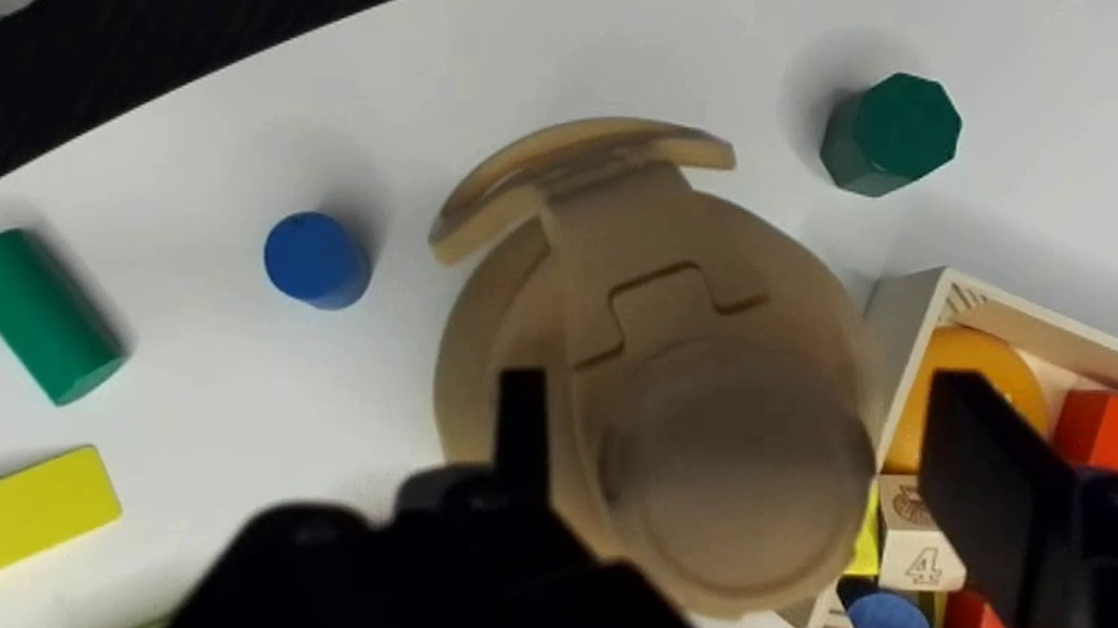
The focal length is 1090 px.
The vertical direction in the picture that takes the green cylinder @ (x=41, y=318) to the green prism is up.
the lid is the destination; in depth from the camera, the green prism goes closer
Horizontal move in the image needed to bring the yellow block @ (x=15, y=512) to the green prism: right.
Toward the blue cylinder @ (x=318, y=260), the lid must move in the image in this vertical direction: up.
direction to move the yellow block @ (x=15, y=512) to reach the blue cylinder @ (x=318, y=260), left or right: right
Distance to the camera of the lid, compared with the blue cylinder @ (x=318, y=260): closer.
Horizontal centring requires the lid to move toward the left.
The displacement taking the green cylinder @ (x=41, y=318) to the yellow block @ (x=15, y=512), expressed in the camera's left/right, up/down and forward/back, is 0.014 meters to the left, 0.071 meters down and 0.011 meters forward.
